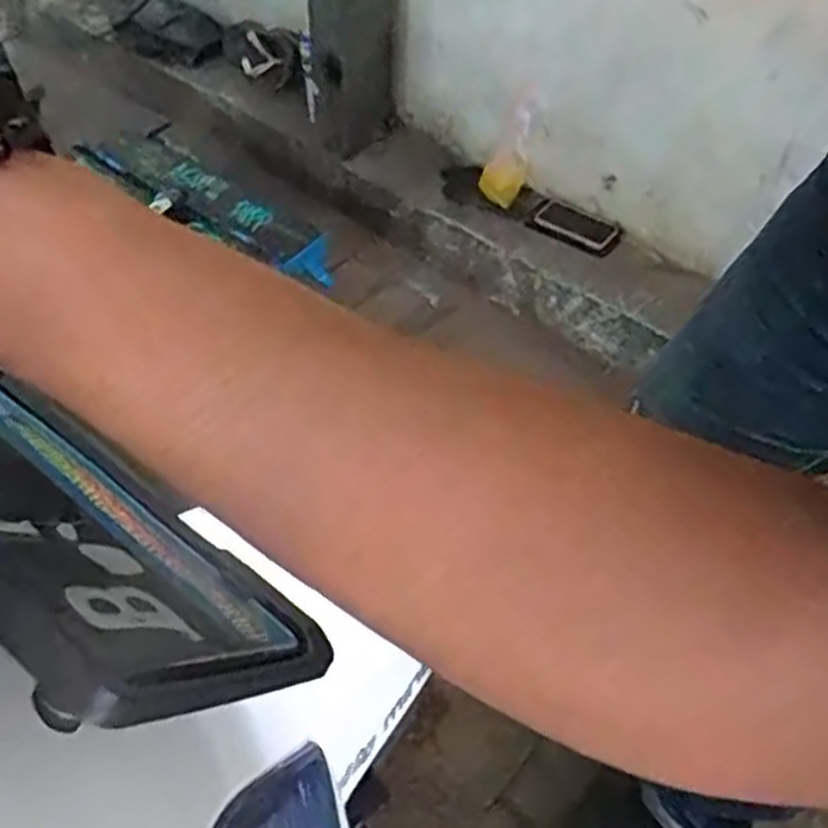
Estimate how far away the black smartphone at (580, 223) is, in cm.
164.1
